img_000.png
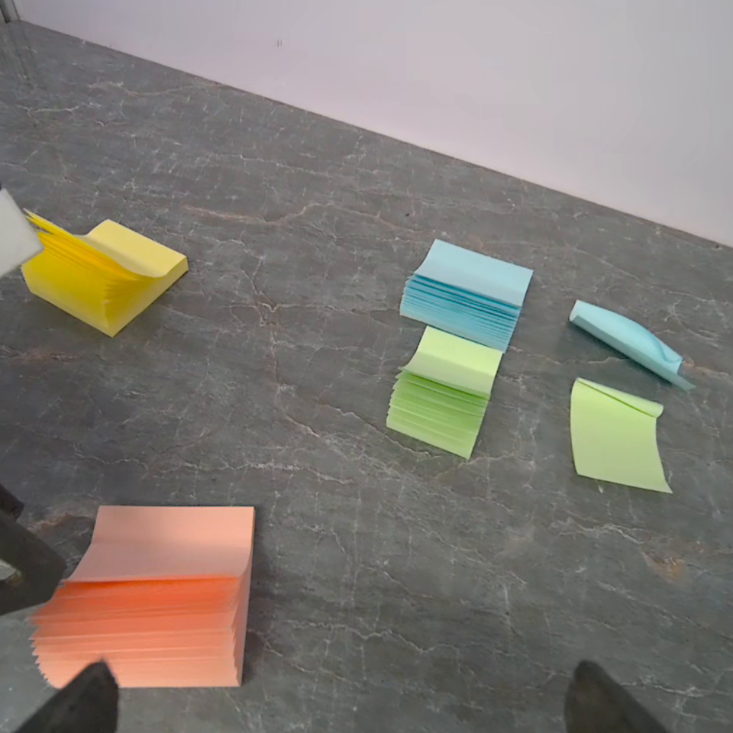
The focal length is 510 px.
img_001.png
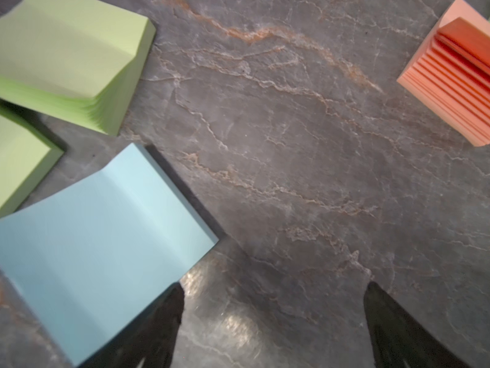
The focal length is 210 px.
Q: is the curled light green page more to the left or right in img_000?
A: right
